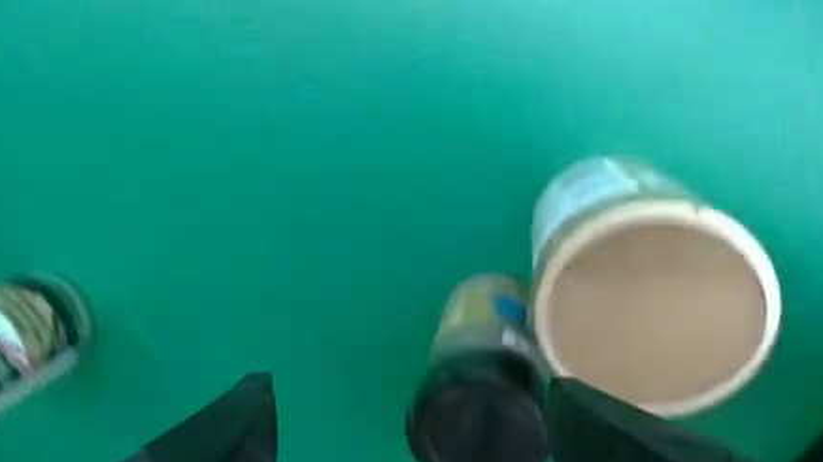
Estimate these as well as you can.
[request] Operator check: the dark-lidded jar at pixel column 474, row 423 left or right of TCP?
[reply] right
[request] Operator check: the tan-lidded jar at pixel column 654, row 293 left or right of TCP?
[reply] right
[request] With 22 millimetres more along my pointing direction, would I still be short of the tan-lidded jar at pixel column 654, row 293? Return a boolean.
[reply] true
[request] How far should the fingers shift up or down, in the wrist frame, to be in line with the dark-lidded jar at pixel column 474, row 423? (in millimetres) A rough figure will do. Don't use digits.
[reply] down forty-one millimetres
[request] How much up-down offset separates the tan-lidded jar at pixel column 654, row 293 from the TCP's approach line in the tool frame? (in millimetres) A rough figure will do. Don't use digits.
[reply] up six millimetres
[request] I need the approach-axis distance from the fingertips to the dark-lidded jar at pixel column 474, row 423. (in millimetres) A rough figure will do. Don't use digits.
[reply] fifty-seven millimetres
